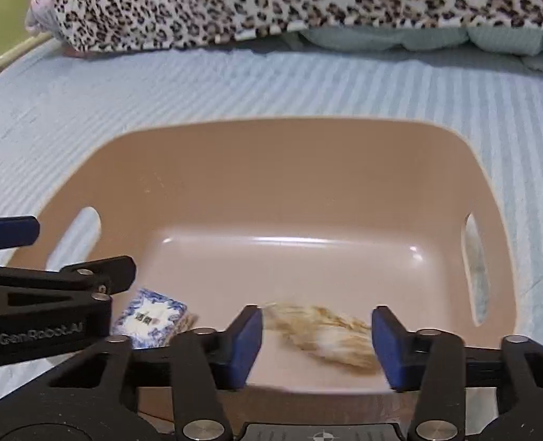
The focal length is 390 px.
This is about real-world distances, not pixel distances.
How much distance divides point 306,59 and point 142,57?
364mm

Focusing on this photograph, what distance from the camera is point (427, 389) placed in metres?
0.07

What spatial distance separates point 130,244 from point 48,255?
100mm

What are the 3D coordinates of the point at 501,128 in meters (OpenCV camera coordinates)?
(0.285, -0.118, 0.426)

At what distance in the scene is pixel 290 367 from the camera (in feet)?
0.86

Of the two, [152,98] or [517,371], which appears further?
[152,98]

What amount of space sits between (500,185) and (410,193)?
140 mm

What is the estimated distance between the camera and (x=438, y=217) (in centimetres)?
28.2

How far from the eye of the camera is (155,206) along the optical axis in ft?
1.19

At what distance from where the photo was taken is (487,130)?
42.5cm

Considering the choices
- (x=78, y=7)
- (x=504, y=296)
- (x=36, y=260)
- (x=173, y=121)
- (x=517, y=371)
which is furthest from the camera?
(x=78, y=7)

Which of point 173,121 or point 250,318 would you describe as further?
point 173,121

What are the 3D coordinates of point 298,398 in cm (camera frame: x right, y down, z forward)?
(0.9, 6.7, 13.8)

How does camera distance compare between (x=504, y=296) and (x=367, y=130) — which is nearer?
(x=504, y=296)

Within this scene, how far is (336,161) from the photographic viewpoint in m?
0.30

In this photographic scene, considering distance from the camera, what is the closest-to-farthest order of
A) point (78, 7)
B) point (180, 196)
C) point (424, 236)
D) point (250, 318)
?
point (250, 318)
point (424, 236)
point (180, 196)
point (78, 7)

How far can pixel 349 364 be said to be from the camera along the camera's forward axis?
252mm

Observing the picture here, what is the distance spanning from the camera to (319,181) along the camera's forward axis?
0.31 metres

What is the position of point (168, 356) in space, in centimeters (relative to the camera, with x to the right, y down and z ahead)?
(-2.5, 3.2, 8.8)

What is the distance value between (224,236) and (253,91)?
0.29m

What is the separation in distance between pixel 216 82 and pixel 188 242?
341 mm

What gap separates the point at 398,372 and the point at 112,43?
0.91 m

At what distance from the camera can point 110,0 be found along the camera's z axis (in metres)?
0.72
